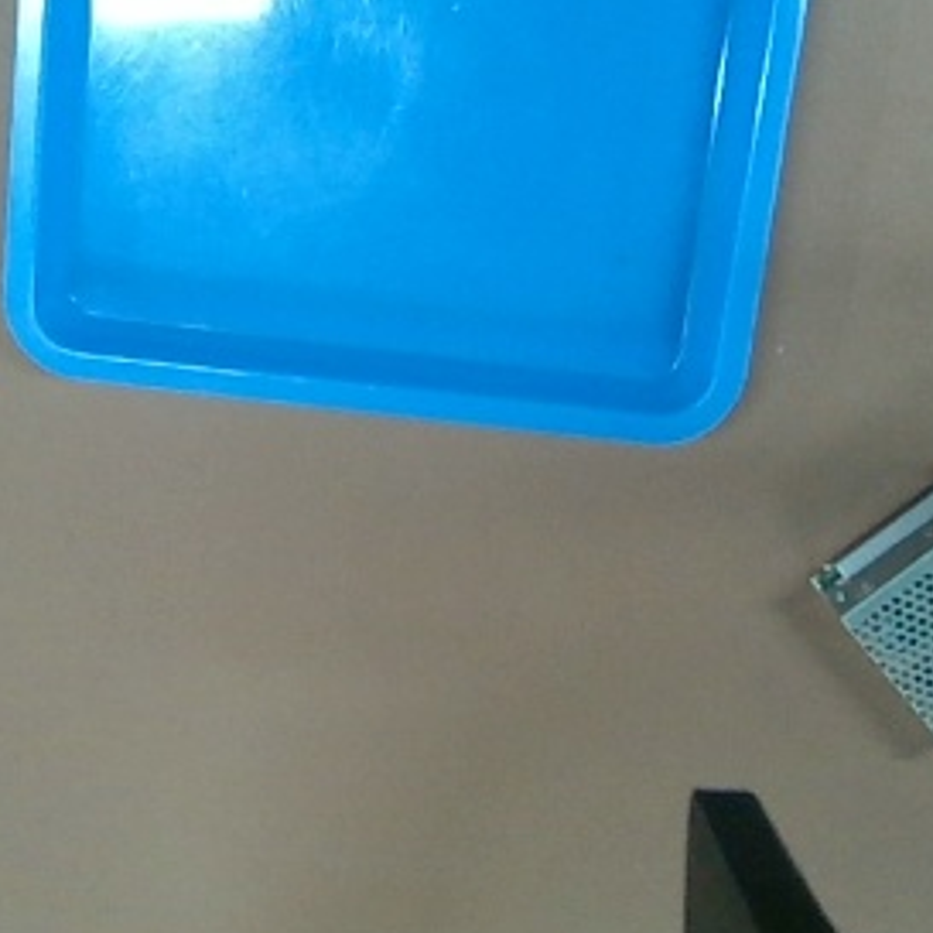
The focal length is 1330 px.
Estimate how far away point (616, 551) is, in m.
0.634
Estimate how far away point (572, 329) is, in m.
0.612
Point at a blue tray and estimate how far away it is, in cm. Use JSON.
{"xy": [404, 90], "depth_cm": 59.4}
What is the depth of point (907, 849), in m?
0.661
